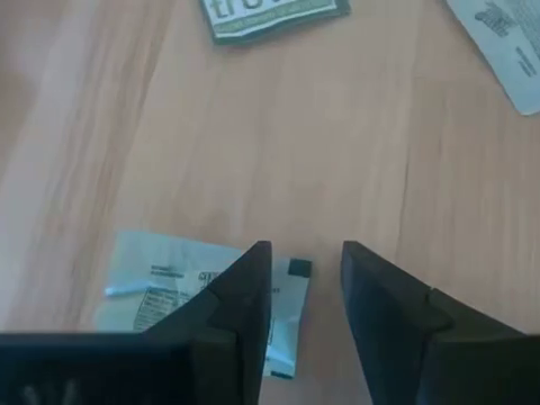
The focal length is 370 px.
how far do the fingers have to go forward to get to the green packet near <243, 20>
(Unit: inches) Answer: 2.1
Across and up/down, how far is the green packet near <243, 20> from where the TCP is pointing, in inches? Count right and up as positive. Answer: -0.9, 2.8
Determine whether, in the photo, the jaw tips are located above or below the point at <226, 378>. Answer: above
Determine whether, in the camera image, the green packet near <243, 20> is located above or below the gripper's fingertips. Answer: above
